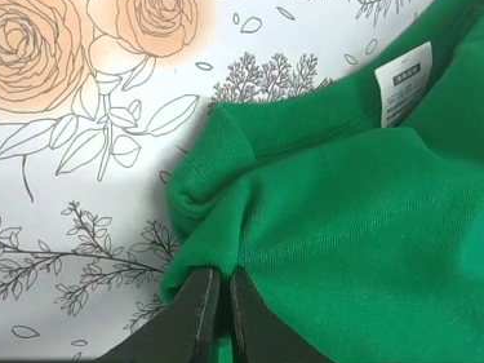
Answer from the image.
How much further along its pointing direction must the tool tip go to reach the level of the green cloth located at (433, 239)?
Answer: 0.032 meters.
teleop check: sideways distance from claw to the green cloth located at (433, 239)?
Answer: 0.078 meters to the right.
